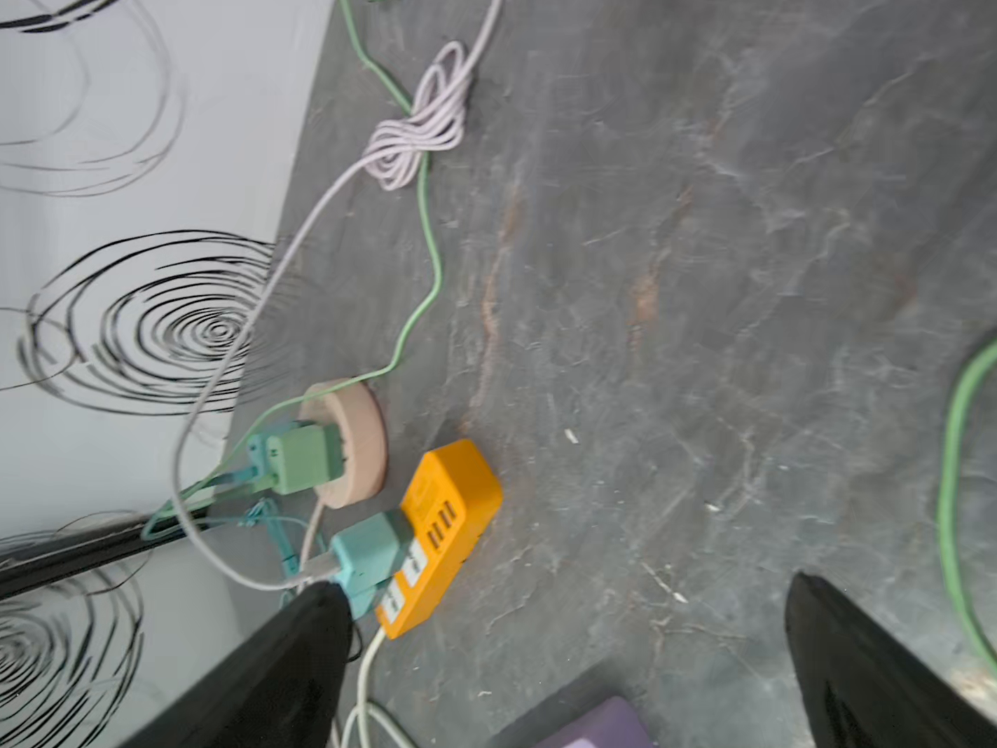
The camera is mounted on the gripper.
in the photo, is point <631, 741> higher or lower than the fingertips lower
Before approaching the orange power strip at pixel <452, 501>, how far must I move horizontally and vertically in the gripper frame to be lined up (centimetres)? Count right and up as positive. [-6.6, -12.5]
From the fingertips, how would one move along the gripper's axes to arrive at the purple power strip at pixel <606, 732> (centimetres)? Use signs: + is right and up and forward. [2.2, -18.3, 6.3]
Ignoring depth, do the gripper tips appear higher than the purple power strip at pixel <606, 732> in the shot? yes
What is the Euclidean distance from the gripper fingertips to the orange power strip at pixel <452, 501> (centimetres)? 20.6
